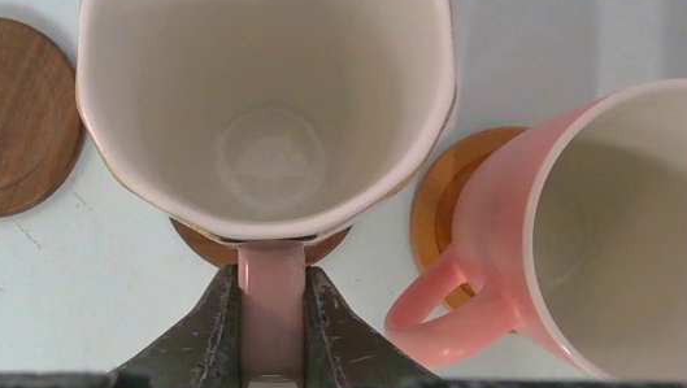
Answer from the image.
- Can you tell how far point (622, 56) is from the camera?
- 10.6 in
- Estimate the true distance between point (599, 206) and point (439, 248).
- 2.5 in
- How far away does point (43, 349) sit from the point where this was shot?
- 9.2 in
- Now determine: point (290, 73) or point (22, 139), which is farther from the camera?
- point (22, 139)
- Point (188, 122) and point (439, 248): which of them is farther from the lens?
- point (439, 248)
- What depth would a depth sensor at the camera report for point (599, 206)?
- 9.1 in
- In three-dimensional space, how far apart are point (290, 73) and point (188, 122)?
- 1.3 in
